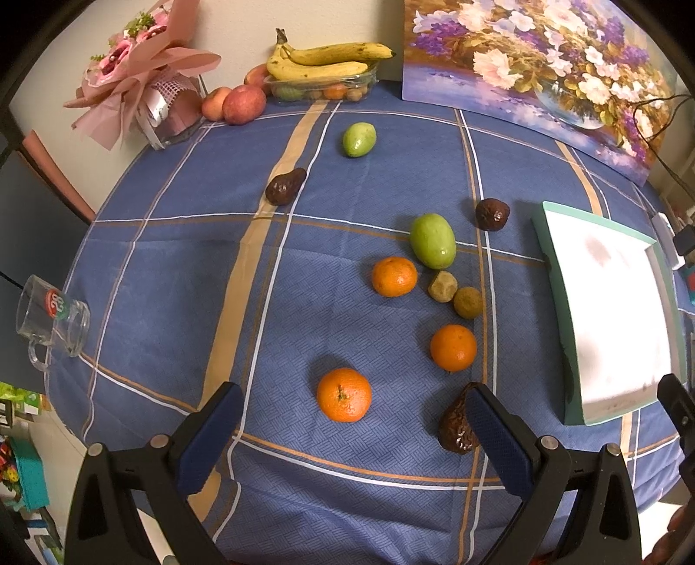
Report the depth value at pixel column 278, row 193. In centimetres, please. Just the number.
24.1

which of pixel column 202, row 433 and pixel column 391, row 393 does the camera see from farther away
pixel column 391, row 393

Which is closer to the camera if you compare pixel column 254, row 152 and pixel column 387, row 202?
pixel column 387, row 202

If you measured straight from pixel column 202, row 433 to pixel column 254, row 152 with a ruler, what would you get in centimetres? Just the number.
35.1

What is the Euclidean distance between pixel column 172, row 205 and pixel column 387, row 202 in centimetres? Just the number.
28.1

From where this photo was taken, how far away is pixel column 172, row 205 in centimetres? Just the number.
28.2

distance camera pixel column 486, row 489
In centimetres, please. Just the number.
15.5

